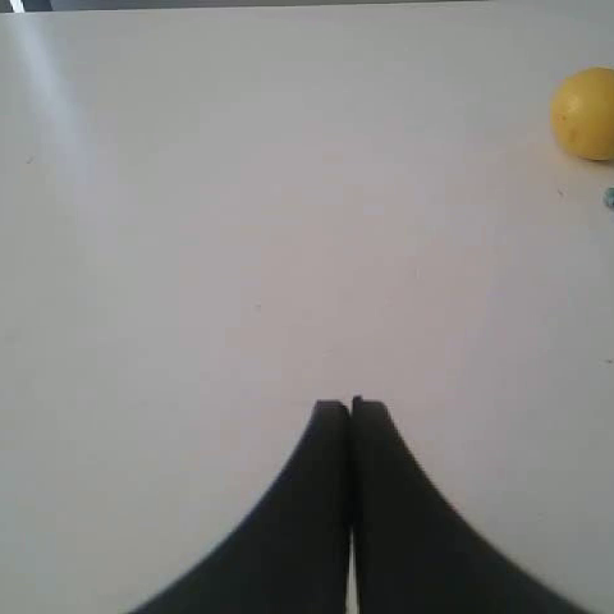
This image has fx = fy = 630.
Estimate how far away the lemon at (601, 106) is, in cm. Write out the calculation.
Physical size: about 5.9 cm
Endpoints: (601, 67), (601, 161)
Size in pixels = 161 - 67 = 94 px
Depth = focal length * physical size / size in pixels = 630 * 5.9 / 94 = 39.5 cm
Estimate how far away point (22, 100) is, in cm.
52.0
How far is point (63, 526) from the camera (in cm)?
23.8
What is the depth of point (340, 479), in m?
0.090
